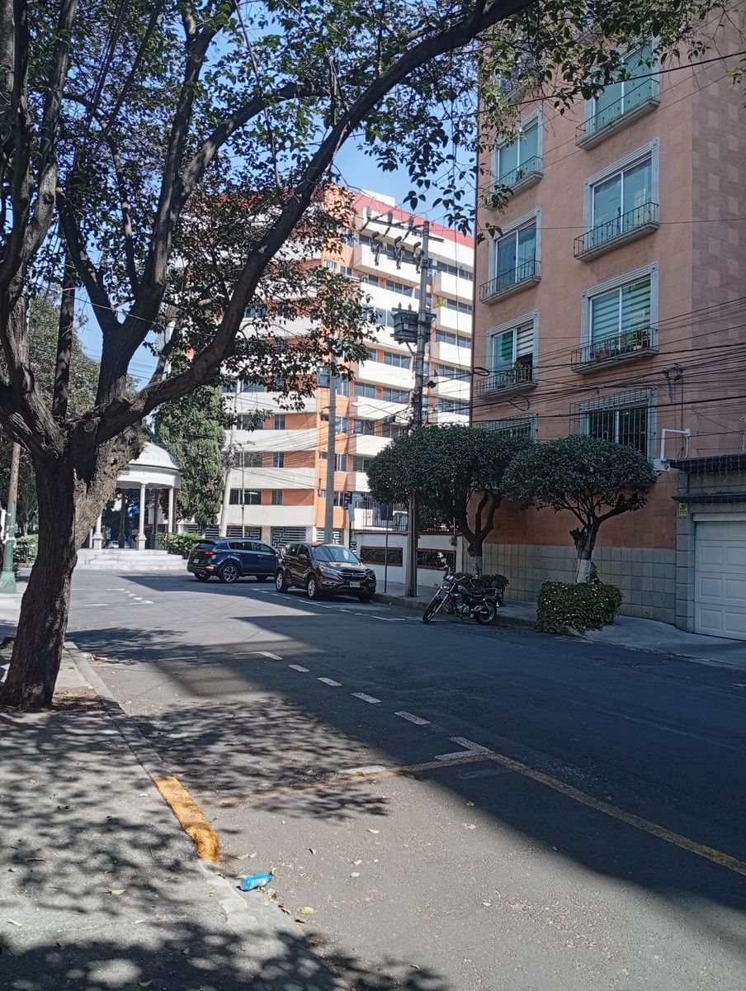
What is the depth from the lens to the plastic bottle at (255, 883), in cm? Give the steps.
Edge pixels: (238, 885), (273, 878)
Physical size parallel to the image plane ≈ 16.3 cm
Apparent size = √((273 − 238)² + (885 − 878)²) = 36 px
Focal length ≈ 770 px
Depth = focal length × physical size / apparent size = 770 × 16.3 / 36 = 348.6 cm
